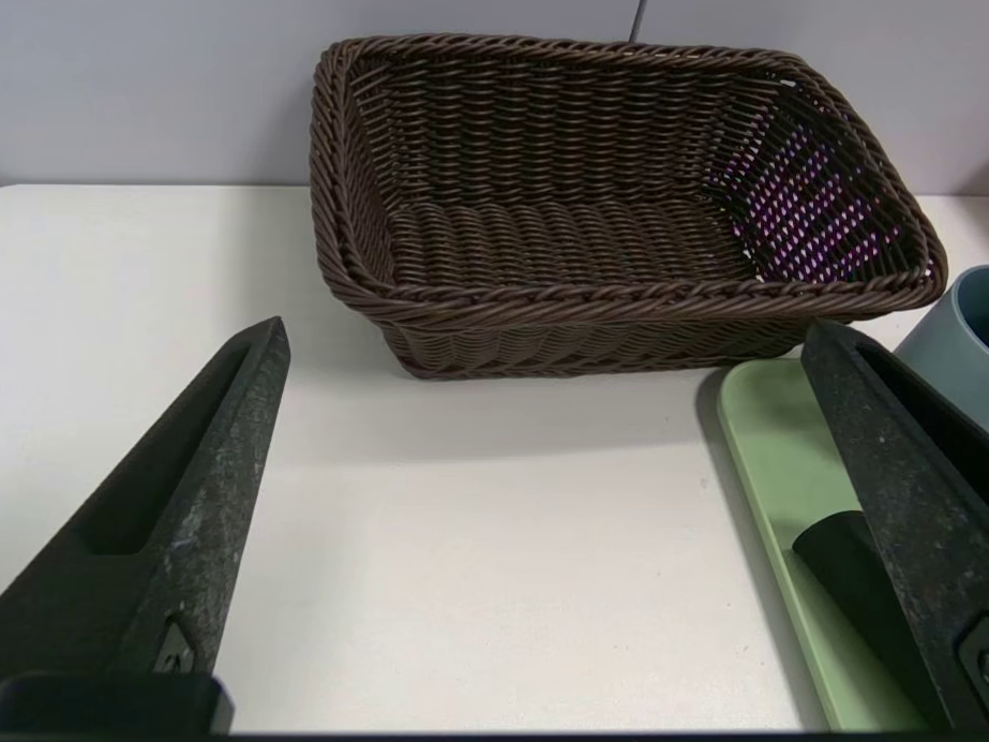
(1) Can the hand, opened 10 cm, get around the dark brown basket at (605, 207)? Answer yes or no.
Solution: no
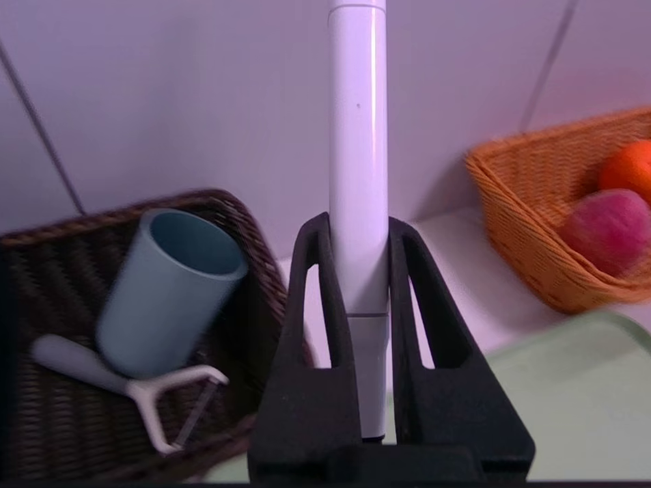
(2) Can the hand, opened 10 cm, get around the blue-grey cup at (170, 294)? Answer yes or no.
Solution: yes
